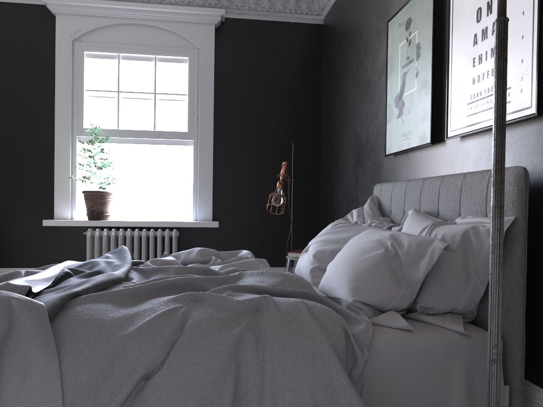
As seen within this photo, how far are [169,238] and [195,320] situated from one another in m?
3.85

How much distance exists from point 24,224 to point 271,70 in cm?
354

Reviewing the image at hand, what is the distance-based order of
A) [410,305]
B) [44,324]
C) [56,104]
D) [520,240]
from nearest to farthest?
[44,324] < [520,240] < [410,305] < [56,104]

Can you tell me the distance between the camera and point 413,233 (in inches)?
97.6

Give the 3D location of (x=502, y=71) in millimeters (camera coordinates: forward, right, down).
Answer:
(1286, 633, -386)

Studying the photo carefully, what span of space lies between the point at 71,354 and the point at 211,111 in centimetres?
439

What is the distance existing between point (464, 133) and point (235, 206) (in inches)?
145

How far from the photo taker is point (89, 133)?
5.44 meters

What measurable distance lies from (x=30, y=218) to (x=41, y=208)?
0.17 metres

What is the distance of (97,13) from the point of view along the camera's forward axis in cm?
551

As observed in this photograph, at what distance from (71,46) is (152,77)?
972 millimetres

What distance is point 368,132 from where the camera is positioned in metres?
4.32

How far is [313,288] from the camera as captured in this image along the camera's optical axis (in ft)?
7.94

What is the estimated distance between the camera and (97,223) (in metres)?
5.43

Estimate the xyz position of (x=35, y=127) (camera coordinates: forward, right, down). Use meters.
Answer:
(5.60, -2.81, -1.01)

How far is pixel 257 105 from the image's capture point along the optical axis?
19.5 feet

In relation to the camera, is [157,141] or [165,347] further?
[157,141]

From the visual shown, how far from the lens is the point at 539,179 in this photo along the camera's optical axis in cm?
209

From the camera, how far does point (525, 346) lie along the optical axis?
2.17 meters

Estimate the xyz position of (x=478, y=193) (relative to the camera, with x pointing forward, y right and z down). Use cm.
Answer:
(227, 100, -9)

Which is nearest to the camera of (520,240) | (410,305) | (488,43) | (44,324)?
(44,324)

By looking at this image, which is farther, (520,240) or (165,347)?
(520,240)

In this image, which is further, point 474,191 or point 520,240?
point 474,191
